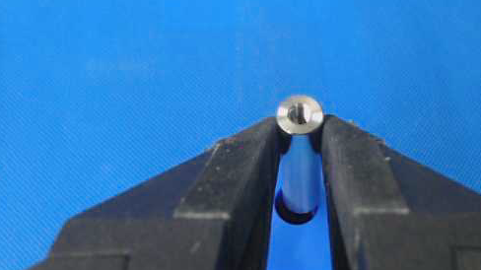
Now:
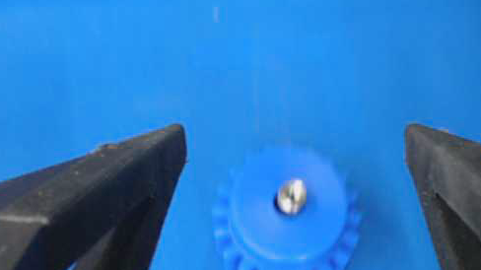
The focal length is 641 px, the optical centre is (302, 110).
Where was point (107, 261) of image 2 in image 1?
on the gripper
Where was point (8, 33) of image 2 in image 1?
out of view
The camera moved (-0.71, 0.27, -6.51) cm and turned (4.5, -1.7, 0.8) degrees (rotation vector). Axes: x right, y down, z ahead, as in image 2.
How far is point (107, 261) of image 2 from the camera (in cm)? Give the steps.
Same point in image 1: it moves with the camera, so can't triangulate
Estimated depth ≈ 12.1 cm
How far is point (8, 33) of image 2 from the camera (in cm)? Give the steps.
Same point in image 1: out of view, so can't triangulate
Estimated depth ≈ 31.6 cm
